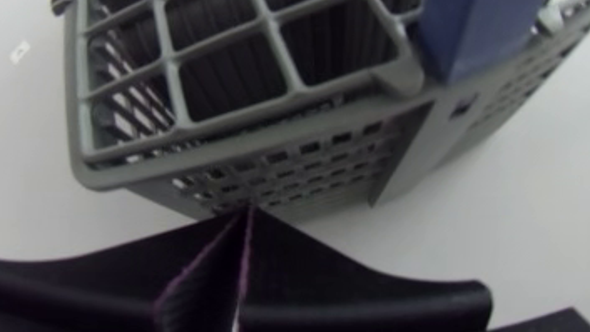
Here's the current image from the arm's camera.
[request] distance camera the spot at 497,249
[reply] 0.159 metres
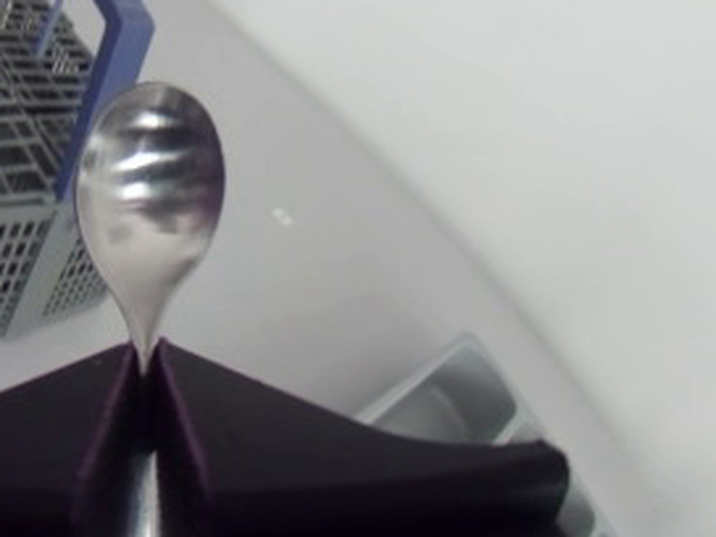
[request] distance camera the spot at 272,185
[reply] 0.592 metres
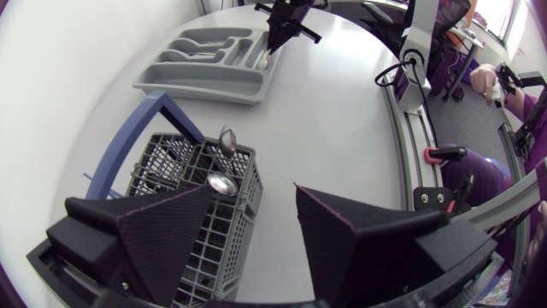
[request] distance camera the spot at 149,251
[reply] 0.049 metres
